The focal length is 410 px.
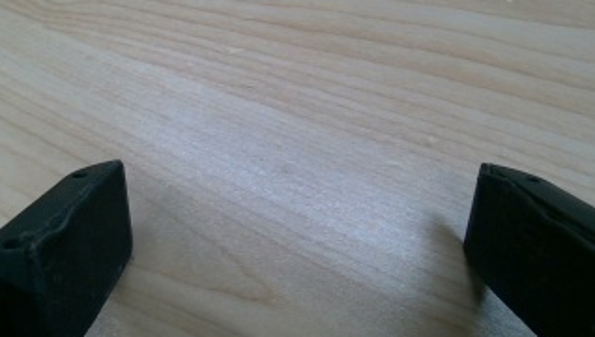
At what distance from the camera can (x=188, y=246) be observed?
9.9cm

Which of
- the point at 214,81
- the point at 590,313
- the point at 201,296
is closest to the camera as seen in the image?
the point at 590,313

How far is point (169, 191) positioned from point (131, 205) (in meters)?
0.01

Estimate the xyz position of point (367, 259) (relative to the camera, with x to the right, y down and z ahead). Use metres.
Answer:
(0.017, 0.022, 0.102)

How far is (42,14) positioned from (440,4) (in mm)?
135

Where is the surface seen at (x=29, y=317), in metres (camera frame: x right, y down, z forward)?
(-0.040, 0.022, 0.057)

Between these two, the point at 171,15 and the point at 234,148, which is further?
the point at 171,15

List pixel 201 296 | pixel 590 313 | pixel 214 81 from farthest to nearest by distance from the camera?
pixel 214 81 > pixel 201 296 > pixel 590 313

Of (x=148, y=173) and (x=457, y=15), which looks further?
(x=457, y=15)

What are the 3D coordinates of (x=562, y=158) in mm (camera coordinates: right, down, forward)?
(74, -3, 119)

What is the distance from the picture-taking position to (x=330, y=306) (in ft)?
0.32

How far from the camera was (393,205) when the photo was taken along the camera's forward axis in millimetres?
109

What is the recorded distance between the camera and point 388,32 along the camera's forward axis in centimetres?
13.6

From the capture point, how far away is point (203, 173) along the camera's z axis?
0.11m

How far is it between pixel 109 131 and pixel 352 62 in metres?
0.08

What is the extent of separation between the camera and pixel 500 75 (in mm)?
131

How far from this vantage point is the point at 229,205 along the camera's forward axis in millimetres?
105

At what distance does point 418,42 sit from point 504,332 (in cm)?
8.8

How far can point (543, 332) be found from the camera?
7.3cm

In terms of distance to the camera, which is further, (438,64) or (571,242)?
(438,64)

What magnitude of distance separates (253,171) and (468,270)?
59mm

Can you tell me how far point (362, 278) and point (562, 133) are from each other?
0.07 meters

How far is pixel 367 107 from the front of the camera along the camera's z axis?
0.400 ft
